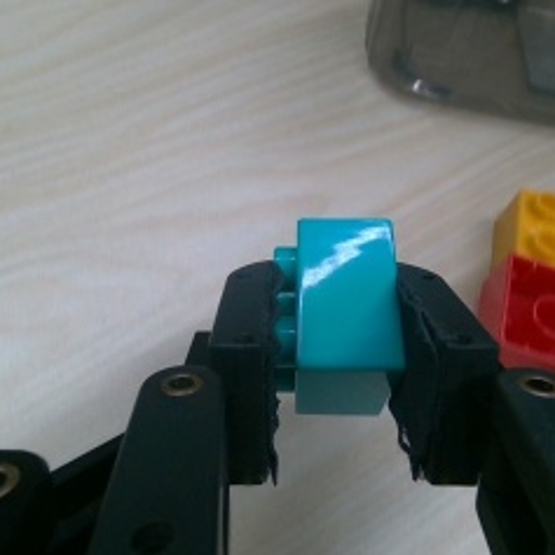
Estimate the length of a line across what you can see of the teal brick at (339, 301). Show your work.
Physical span ≈ 4.0 cm
Opposite edges: (334, 219), (346, 413)
Span in the image = √((346 − 334)² + (413 − 219)²) = 194 px
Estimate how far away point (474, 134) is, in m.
0.207
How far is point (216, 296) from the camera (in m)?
0.159
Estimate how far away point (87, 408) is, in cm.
13.8
